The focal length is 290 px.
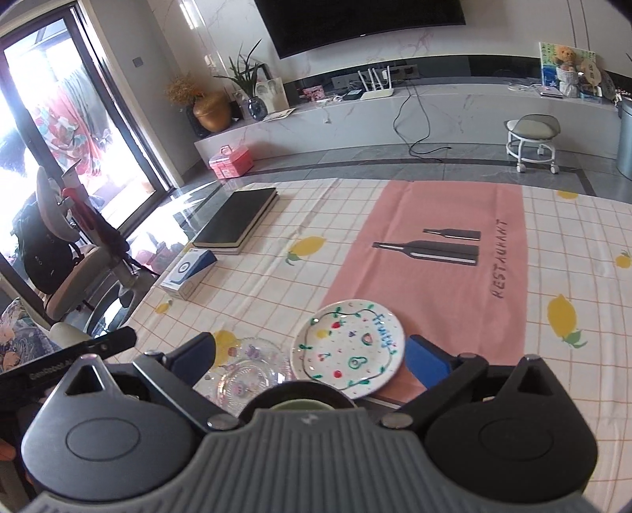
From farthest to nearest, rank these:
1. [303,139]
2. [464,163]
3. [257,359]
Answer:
1. [303,139]
2. [464,163]
3. [257,359]

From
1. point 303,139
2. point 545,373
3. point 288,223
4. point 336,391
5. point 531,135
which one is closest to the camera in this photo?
point 545,373

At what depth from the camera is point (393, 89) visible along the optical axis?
4.812 feet

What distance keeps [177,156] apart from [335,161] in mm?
1551

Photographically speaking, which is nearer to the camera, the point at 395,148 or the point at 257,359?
the point at 257,359

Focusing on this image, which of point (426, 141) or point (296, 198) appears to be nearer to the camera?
point (296, 198)

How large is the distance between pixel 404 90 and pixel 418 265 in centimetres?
145.2

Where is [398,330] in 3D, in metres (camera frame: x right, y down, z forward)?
(0.107, 0.079, 0.346)

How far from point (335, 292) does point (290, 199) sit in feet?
1.073

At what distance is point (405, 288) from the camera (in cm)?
40.0

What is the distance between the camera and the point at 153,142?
2.138 meters

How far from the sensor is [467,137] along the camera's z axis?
4.448 feet

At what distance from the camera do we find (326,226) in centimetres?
56.4

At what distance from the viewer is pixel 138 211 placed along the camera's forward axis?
2288mm

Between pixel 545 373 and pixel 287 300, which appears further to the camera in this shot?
pixel 287 300

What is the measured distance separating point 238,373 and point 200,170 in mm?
2533

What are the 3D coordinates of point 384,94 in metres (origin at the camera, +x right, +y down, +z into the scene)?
(0.415, -0.977, 1.448)

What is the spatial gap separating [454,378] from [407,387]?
259 millimetres

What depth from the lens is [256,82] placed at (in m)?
1.841

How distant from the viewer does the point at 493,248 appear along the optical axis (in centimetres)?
38.9

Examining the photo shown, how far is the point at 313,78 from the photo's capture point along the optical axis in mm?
1734

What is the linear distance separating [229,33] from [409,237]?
7.053 ft

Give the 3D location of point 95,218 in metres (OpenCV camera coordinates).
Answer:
(-0.965, -0.216, 1.060)
